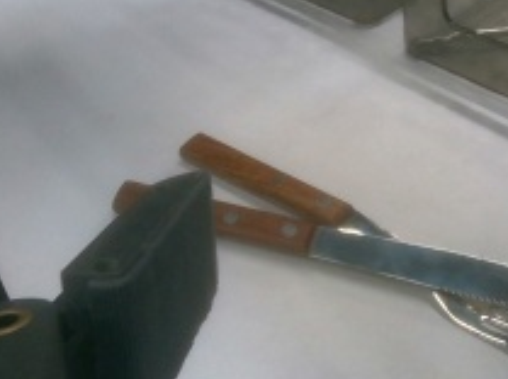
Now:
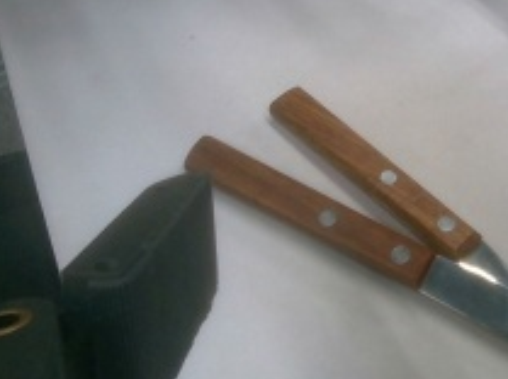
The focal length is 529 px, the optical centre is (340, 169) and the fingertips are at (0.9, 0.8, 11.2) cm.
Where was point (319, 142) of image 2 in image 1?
[220, 168]
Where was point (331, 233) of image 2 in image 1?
[234, 228]
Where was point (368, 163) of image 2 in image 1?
[259, 174]
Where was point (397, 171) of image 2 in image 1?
[283, 175]
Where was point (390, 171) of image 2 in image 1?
[277, 176]
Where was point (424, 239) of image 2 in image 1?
[306, 217]
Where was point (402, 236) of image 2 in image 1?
[289, 219]
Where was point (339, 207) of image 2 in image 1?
[238, 208]
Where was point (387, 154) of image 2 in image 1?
[276, 165]
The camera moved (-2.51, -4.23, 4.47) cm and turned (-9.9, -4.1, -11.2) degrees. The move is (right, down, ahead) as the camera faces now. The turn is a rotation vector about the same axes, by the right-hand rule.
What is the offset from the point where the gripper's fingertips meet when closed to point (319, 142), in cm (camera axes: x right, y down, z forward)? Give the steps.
Same point in image 1: (220, 168)
Lens distortion: small
Corrected for the turn = (220, 168) rotated by (9.9, 4.1, 11.2) degrees = (269, 57)
Disparity in y = 57 - 142 = -85 px
Pixels from centre = 57 - 169 = -112 px
Depth = (focal length * move down - pixels from centre * move ahead) / disparity = (529 * (-4.23) - (-112) * 4.47) / (-85) = (-2237.67 - (-500.64)) / (-85) = -1737.03 / (-85) = 20.4 cm
Right of the camera = (x - centre x) * depth / focal length = (319 - 340) * 20.4 / 529 = -0.8 cm
Down from the camera = (y - centre y) * depth / focal length = (142 - 169) * 20.4 / 529 = -1.0 cm
Offset = (right, down, depth) - fingertips = (-0.8, -1.0, 20.4) - (0.9, 0.8, 11.2) = (-1.7, -1.8, 9.2) cm
Between the fingers? no
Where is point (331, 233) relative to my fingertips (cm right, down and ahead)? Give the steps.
Same point in image 1: (234, 228)
Lens distortion: small
Corrected for the turn = (234, 228) rotated by (9.9, 4.1, 11.2) degrees = (272, 119)
Disparity in y = 119 - 233 = -114 px
Pixels from centre = 119 - 169 = -50 px
Depth = (focal length * move down - pixels from centre * move ahead) / disparity = (529 * (-4.23) - (-50) * 4.47) / (-114) = (-2237.67 - (-223.5)) / (-114) = -2014.17 / (-114) = 17.7 cm
Right of the camera = (x - centre x) * depth / focal length = (331 - 340) * 17.7 / 529 = -0.3 cm
Down from the camera = (y - centre y) * depth / focal length = (233 - 169) * 17.7 / 529 = 2.1 cm
Offset = (right, down, depth) - fingertips = (-0.3, 2.1, 17.7) - (0.9, 0.8, 11.2) = (-1.2, 1.3, 6.5) cm
Between the fingers? no
